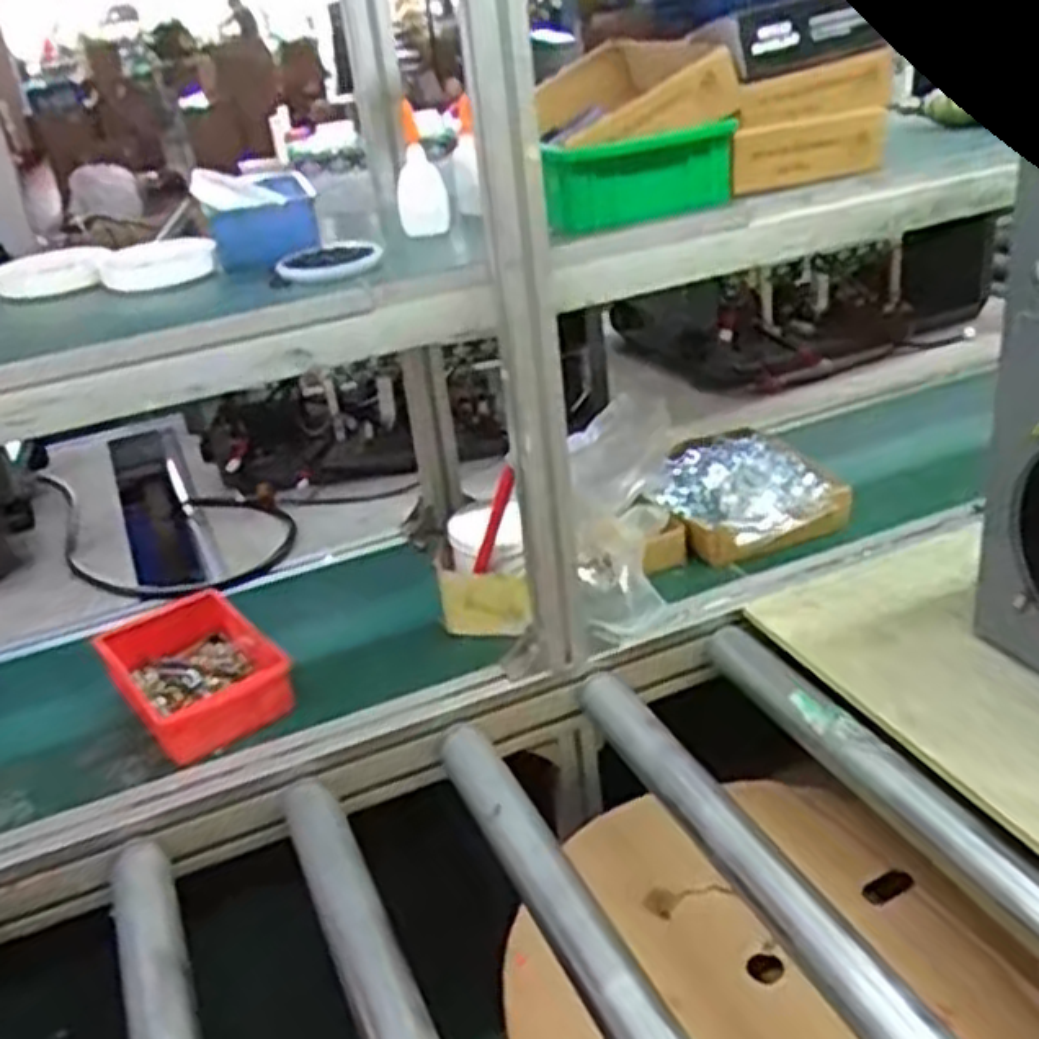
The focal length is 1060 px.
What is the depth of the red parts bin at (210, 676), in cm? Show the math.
Edges: (134, 714), (275, 641)
True size ≈ 16.0 cm
Size in the image = √((275 - 134)² + (714 - 641)²) = 159 px
Distance = focal length · true size / size in the image = 1060 · 16.0 / 159 = 106.7 cm
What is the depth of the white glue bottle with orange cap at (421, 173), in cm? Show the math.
Edges: (404, 97), (424, 238)
True size ≈ 13.2 cm
Size in the image = √((424 - 404)² + (238 - 97)²) = 142 px
Distance = focal length · true size / size in the image = 1060 · 13.2 / 142 = 98.5 cm
